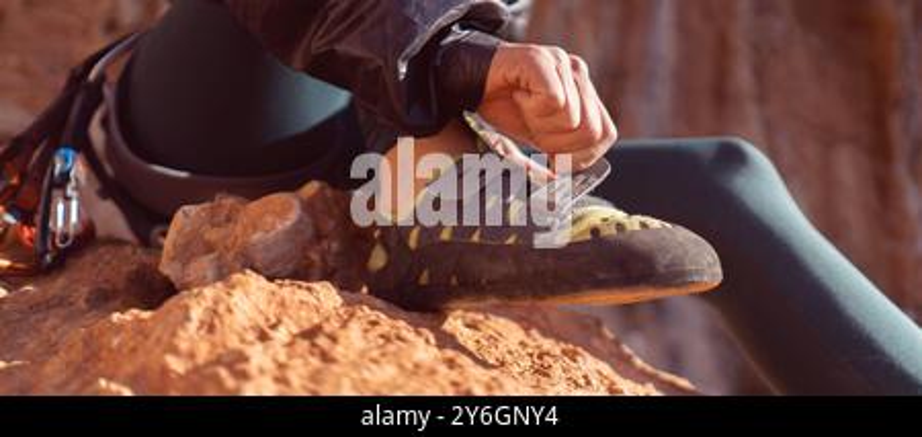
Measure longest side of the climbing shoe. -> 23.5 centimeters
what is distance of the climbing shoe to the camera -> 97.5 centimeters
